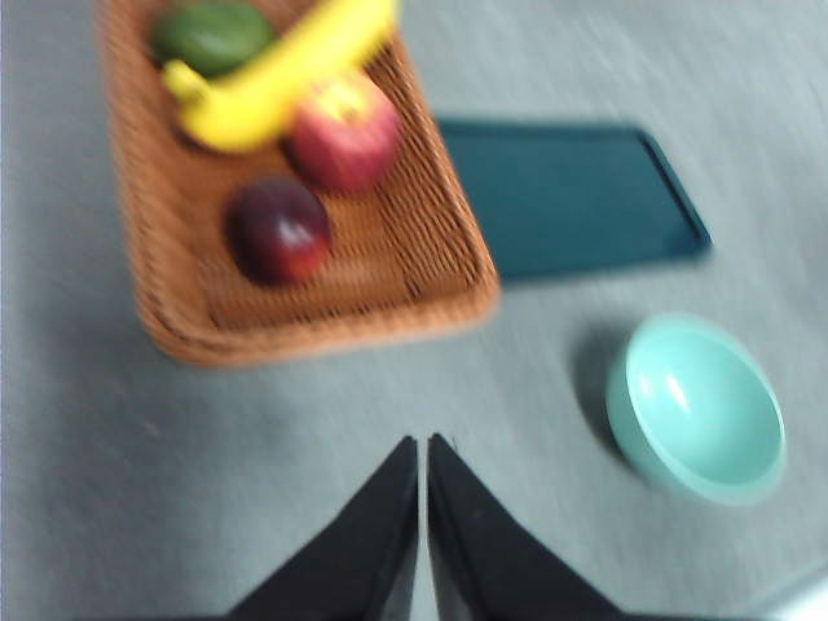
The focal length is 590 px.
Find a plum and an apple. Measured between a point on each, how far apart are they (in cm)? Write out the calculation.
Plum: at (278, 232), depth ≈ 31.6 cm
Apple: at (343, 130), depth ≈ 35.5 cm
Difference across the image ≈ 7.3 cm
Depth difference = 35.5 - 31.6 = 3.9 cm
Straight-line distance = √(difference across the image² + depth difference²) = √(7.3² + 3.9²) = 8.3 cm
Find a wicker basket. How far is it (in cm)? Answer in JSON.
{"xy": [427, 277], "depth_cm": 38.4}
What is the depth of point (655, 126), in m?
0.600
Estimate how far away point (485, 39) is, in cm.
57.1
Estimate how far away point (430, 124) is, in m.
0.397
